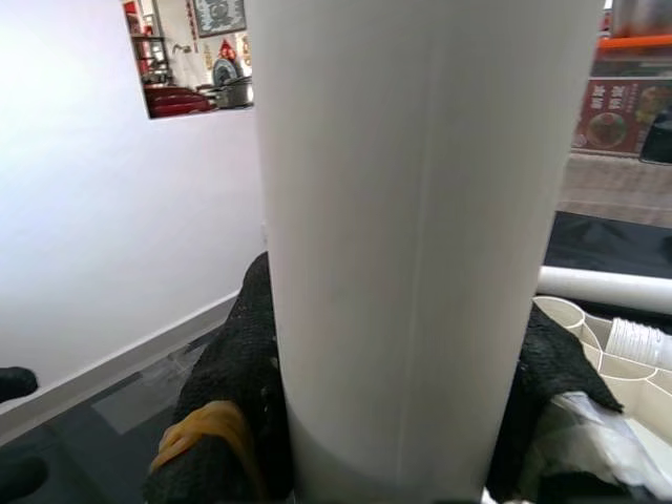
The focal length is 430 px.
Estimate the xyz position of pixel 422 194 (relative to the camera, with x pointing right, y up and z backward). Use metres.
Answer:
(0.010, 0.006, -0.050)

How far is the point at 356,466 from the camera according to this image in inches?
2.22

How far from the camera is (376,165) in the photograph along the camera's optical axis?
5.0cm

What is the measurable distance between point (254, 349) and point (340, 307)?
0.016m

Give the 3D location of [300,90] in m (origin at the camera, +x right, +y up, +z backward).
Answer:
(-0.004, 0.019, -0.051)

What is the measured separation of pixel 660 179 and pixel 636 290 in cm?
75.8

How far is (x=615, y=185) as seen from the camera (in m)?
1.084

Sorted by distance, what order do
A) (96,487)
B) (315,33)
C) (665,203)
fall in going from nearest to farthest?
(315,33), (96,487), (665,203)

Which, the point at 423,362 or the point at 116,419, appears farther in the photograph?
the point at 116,419

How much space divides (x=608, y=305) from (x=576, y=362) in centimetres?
46.7

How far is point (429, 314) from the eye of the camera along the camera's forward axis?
0.183 ft

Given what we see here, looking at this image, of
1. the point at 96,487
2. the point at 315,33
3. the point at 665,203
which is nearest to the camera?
the point at 315,33

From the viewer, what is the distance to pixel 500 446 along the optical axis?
63mm

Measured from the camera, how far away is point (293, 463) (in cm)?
6.3

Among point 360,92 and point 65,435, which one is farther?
point 65,435

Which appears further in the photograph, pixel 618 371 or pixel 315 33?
pixel 618 371

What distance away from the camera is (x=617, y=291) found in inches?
17.73

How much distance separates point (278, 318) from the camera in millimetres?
58

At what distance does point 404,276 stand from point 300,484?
1.41 inches

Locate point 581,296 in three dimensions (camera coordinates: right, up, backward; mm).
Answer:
(270, -56, -465)

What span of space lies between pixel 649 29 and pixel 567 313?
986mm

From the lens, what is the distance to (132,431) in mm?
368
